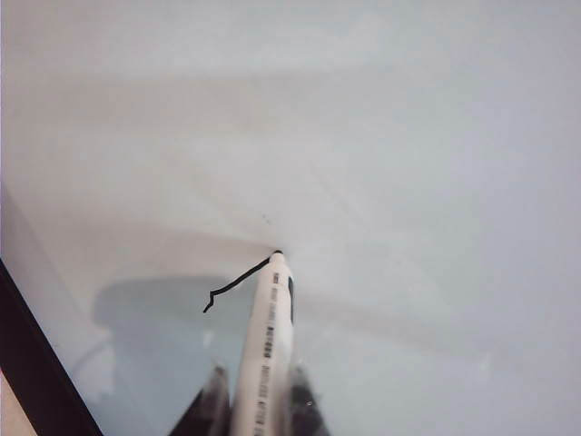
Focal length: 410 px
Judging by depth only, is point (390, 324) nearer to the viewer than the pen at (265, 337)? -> no
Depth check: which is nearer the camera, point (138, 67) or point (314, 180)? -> point (314, 180)
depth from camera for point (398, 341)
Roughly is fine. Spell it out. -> seventeen centimetres
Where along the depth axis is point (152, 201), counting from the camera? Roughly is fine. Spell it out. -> twenty-three centimetres
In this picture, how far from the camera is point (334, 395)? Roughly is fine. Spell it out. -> nineteen centimetres
